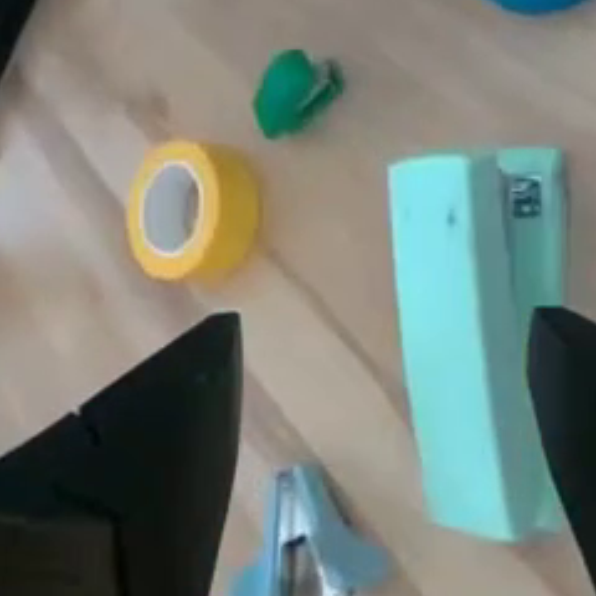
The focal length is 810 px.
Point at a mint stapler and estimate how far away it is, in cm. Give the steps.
Position in the image: (485, 343)
Edges: (476, 153), (479, 538)
Size in pixels = √((479 - 476)² + (538 - 153)²) = 385 px
Physical size ≈ 11.2 cm
Distance = focal length · physical size / size in pixels = 810 · 11.2 / 385 = 23.6 cm
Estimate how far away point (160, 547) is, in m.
0.069
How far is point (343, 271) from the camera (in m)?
0.319
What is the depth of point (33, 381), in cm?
45.2
